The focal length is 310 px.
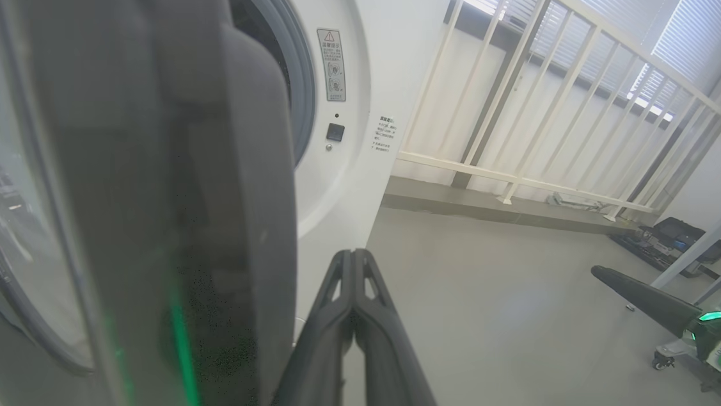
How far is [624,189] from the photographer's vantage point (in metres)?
1.722

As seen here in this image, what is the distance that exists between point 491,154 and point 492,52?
444 mm

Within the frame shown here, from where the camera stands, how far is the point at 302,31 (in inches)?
13.29

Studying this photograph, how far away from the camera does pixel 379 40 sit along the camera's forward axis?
0.356 metres

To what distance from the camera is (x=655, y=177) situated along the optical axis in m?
1.717

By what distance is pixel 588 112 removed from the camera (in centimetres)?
140.6

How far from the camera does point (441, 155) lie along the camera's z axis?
1.466 metres

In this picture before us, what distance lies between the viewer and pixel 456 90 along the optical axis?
1.316 m

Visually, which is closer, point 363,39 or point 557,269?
point 363,39

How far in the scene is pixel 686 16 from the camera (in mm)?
1335

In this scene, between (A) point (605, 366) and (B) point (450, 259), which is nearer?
(A) point (605, 366)

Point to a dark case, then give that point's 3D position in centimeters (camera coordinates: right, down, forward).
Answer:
(674, 234), at (159.6, 16.2, 155.6)

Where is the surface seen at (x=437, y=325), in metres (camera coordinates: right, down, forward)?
(0.194, 0.310, 0.802)

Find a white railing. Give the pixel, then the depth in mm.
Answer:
[527, 107], 1347 mm

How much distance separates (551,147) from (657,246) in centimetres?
79.1

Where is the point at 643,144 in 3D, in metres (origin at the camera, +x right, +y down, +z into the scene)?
(1.465, -0.303, 1.593)

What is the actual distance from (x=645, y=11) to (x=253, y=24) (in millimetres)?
1746

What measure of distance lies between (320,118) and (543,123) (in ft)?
4.364

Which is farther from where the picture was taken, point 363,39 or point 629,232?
point 629,232
